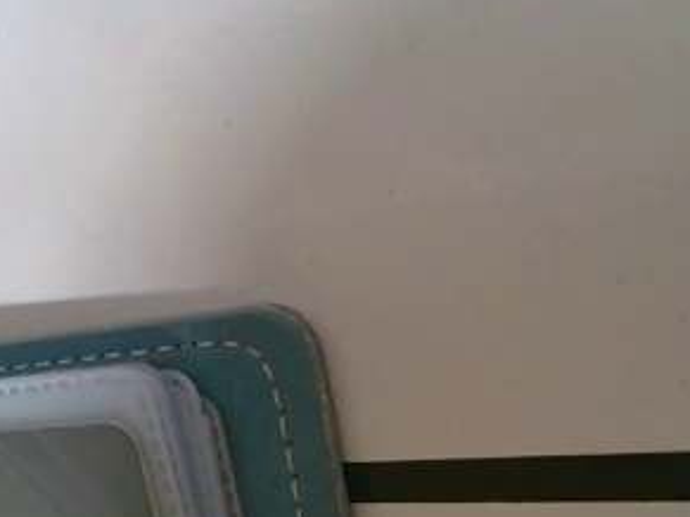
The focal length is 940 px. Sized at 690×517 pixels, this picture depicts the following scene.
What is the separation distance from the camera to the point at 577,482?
0.253 ft

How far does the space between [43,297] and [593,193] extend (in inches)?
2.18

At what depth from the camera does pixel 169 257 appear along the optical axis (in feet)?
0.290

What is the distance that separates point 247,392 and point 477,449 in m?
0.021

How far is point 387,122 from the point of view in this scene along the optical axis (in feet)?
0.255

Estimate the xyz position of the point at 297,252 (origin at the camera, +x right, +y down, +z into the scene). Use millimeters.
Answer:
(-4, 0, 83)

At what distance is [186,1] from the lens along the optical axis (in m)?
0.083

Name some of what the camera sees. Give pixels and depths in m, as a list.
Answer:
- white tiled table [560, 148]: 0.073 m
- wallet [302, 480]: 0.084 m

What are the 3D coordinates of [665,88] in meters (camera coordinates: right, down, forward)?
(0.021, -0.011, 0.070)

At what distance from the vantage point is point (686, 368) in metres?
0.072

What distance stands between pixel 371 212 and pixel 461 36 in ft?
0.049

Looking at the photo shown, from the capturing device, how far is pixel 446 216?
0.253 ft

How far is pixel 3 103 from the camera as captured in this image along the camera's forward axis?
93 mm

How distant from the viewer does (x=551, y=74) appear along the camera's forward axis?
7.2 centimetres
